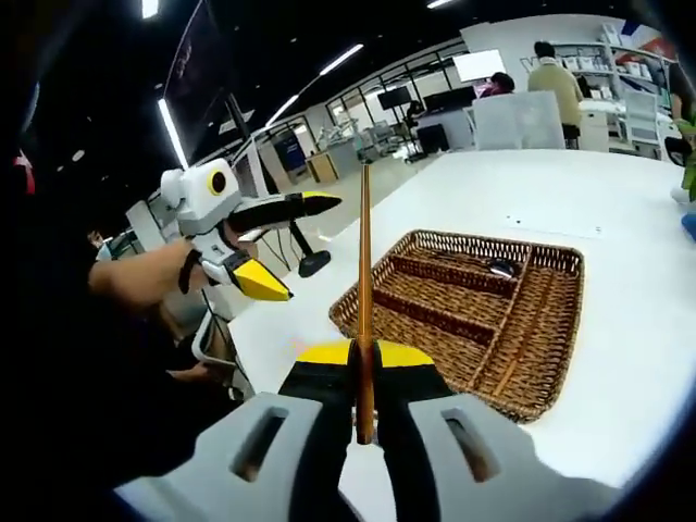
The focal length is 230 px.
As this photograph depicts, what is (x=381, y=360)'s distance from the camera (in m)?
0.090

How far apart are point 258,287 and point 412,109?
194.50 inches

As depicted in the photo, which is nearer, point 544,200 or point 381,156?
point 544,200

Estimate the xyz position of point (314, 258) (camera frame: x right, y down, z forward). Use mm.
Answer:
(-120, 42, 609)

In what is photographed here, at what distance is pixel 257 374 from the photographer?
1.161 ft

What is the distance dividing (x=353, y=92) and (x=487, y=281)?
6120 mm

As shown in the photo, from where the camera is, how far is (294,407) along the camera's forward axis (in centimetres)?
5.3

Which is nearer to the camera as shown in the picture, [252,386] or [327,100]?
[252,386]

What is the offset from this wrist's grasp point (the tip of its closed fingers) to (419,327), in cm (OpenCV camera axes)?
(7.9, 7.4, 19.6)

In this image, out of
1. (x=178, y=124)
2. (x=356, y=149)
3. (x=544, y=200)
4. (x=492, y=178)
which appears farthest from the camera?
(x=356, y=149)

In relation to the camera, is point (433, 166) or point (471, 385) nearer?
point (471, 385)

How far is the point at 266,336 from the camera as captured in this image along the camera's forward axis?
1.449 feet

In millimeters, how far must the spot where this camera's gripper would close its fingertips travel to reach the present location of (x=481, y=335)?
196

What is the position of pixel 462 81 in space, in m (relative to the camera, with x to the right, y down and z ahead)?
(1.262, -1.983, 2.098)

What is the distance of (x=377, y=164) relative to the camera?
4.989 meters

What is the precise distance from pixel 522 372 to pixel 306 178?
20.661 ft

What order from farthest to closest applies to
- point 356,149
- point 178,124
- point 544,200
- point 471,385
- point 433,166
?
1. point 356,149
2. point 178,124
3. point 433,166
4. point 544,200
5. point 471,385

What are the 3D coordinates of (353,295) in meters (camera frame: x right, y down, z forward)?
(-0.010, 0.093, 0.402)

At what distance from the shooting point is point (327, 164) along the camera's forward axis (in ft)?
15.712

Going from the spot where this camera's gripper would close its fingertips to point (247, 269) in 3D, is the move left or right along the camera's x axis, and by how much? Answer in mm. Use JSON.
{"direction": "left", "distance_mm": 99}

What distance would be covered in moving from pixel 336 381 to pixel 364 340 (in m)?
0.042

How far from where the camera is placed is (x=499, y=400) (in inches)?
5.89

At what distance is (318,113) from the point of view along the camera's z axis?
17.961 ft

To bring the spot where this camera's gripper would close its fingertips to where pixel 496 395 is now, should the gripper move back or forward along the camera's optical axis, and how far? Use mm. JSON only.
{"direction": "forward", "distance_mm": 56}

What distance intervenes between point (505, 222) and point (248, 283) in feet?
1.684

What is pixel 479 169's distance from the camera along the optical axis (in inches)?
29.40

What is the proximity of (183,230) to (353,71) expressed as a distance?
6243 mm
